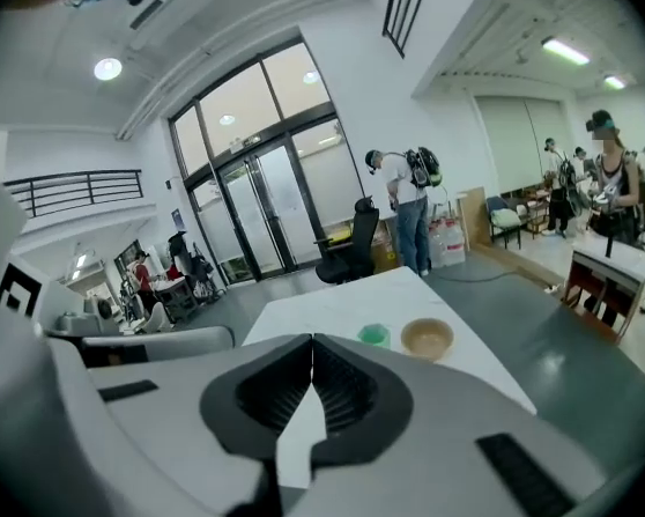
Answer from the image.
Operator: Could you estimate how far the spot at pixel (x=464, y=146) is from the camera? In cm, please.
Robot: Estimated at 205.2 cm.
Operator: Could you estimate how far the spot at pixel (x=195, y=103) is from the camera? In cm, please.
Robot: Estimated at 242.3 cm.
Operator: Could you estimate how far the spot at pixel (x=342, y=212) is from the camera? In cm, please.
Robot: Estimated at 301.0 cm.
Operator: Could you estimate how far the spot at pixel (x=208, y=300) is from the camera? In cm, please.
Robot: Estimated at 325.0 cm.
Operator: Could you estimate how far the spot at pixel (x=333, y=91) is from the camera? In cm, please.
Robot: Estimated at 210.5 cm.
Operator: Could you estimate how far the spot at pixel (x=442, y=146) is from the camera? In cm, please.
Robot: Estimated at 212.6 cm.
